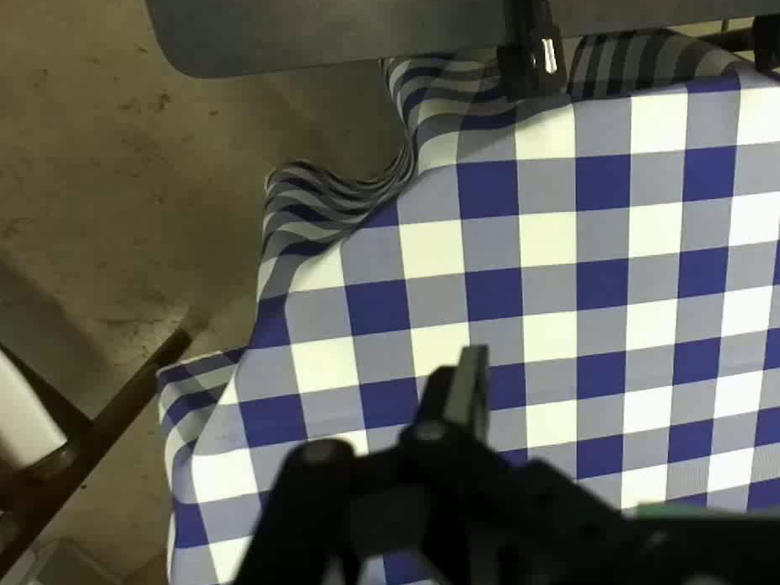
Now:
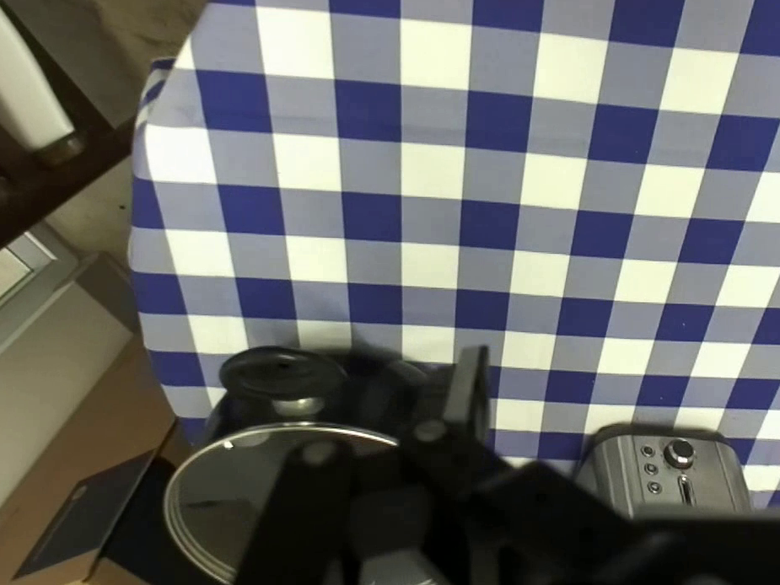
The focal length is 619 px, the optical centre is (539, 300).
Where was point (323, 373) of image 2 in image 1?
out of view
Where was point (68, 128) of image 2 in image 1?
[61, 441]
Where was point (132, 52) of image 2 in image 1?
[95, 335]
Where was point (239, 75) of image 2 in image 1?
[277, 398]
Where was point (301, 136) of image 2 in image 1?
hidden
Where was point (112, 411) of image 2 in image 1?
out of view
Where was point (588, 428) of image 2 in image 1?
out of view
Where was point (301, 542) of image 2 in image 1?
on the gripper
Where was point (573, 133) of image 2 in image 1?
[560, 383]
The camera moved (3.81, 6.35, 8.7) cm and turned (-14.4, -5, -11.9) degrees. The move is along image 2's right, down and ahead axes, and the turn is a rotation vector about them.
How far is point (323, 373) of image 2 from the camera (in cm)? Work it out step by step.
In image 1: out of view, so can't triangulate
Estimated depth: about 42.4 cm
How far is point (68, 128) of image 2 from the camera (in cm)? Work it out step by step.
In image 1: (61, 441)
Lens distortion: small
Corrected for the turn = (61, 441) rotated by (14.4, 5, 11.9) degrees = (142, 191)
Shift in x = 142 - 68 = 74 px
Pixels from centre = 142 - 539 = -397 px
Depth = (focal length * move right - pixels from centre * move ahead) / shift = (619 * 3.81 - (-397) * 8.7) / 74 = (2358.39 - (-3453.9)) / 74 = 5812.29 / 74 = 78.5 cm
